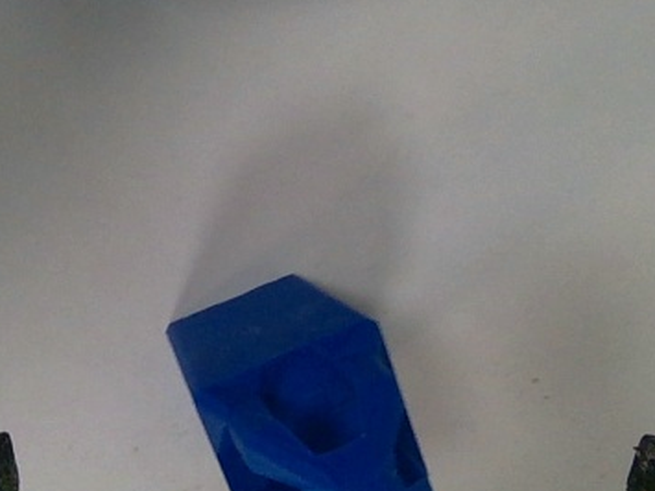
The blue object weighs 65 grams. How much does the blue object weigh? The blue object weighs 65 grams.
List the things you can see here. Blue angular object, pale surface, dark gripper tips
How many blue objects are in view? One
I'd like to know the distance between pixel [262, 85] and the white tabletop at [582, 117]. approx. 11.4 centimeters
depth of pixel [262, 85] approx. 22.6 centimeters
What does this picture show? A blue angular object with a hollowed, faceted face lies on a plain pale surface, with dark gripper tips just visible at the lower corners.
